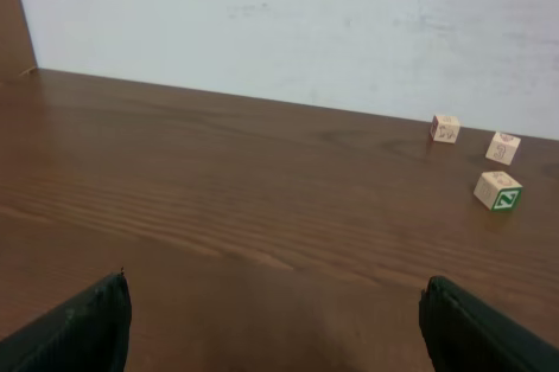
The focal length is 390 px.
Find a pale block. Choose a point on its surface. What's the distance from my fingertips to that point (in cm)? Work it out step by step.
Where the fingertips would meet: at (274, 295), depth ~ 9.5 cm
Pale block: at (504, 142), depth ~ 48.4 cm
Forward = object depth - fingertip depth = 48.4 - 9.5 = 38.9 cm
Right of the fingertips ~ 28.8 cm
Down from the fingertips ~ -5.5 cm
Total distance = sqrt(forward**2 + right**2 + down**2) = sqrt(38.9**2 + 28.8**2 + (-5.5)**2) = 48.7 cm
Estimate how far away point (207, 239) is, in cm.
34.5
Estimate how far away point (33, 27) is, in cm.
65.4
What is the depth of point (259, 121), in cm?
55.6
